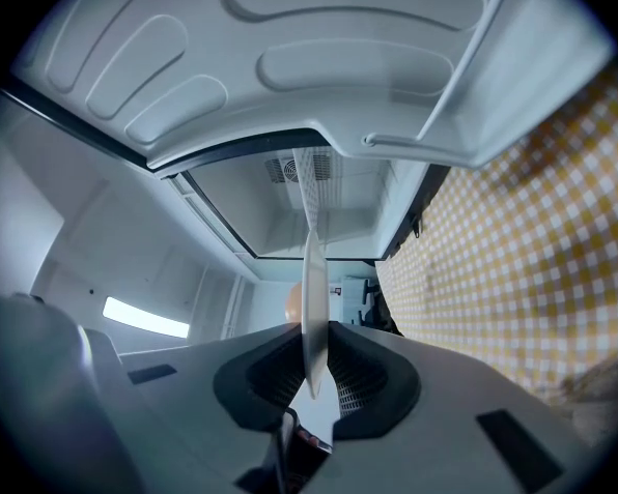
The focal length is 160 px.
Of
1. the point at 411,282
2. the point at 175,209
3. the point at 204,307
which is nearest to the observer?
the point at 411,282

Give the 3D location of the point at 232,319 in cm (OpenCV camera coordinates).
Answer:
(-143.4, 134.7, 265.4)

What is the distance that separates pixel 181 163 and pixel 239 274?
126.51 inches

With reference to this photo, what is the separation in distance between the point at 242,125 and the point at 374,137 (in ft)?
0.388

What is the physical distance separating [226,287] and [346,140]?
3567 mm

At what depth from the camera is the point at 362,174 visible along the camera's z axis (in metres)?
0.444

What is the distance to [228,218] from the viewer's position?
1.224ft

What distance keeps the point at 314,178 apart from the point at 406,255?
349 mm

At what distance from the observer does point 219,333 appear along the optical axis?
2.697 m

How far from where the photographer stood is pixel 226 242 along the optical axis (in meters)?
2.059

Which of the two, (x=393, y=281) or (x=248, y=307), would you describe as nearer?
(x=393, y=281)

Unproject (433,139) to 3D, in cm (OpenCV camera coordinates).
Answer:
(8.8, -7.8, 8.0)

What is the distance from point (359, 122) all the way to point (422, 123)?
0.046 m

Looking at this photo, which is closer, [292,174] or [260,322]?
[292,174]

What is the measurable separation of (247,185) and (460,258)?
524mm

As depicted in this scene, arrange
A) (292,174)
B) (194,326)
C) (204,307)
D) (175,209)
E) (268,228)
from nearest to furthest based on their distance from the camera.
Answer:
(292,174) → (268,228) → (175,209) → (194,326) → (204,307)

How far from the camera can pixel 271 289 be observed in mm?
3136

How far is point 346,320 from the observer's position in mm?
2267

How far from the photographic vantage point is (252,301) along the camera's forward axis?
10.052 ft

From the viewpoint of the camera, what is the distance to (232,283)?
3098 mm

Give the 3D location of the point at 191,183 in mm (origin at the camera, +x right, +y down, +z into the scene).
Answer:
(-240, -127, 269)

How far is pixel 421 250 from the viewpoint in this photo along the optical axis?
0.303 meters
